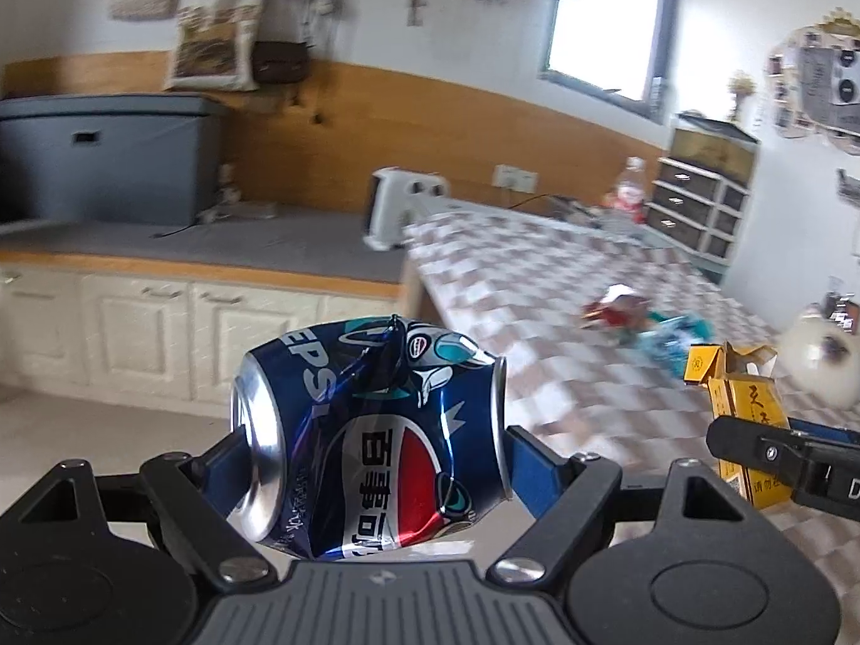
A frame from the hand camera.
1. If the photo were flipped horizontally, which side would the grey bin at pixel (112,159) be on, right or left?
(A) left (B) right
(B) right
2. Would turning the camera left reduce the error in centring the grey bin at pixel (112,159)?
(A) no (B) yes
(B) yes
